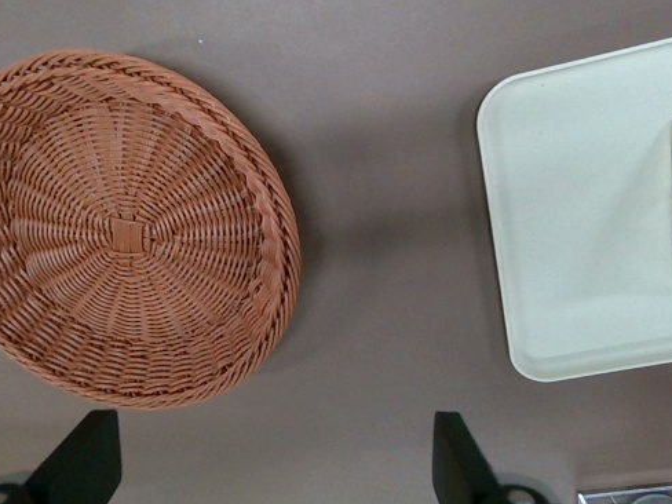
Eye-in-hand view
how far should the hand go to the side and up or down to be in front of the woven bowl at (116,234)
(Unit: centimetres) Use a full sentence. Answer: The gripper is lined up with the woven bowl at (116,234) once it moves 15.8 cm to the left and 1.6 cm up.
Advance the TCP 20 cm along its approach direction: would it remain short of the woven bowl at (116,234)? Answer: Yes
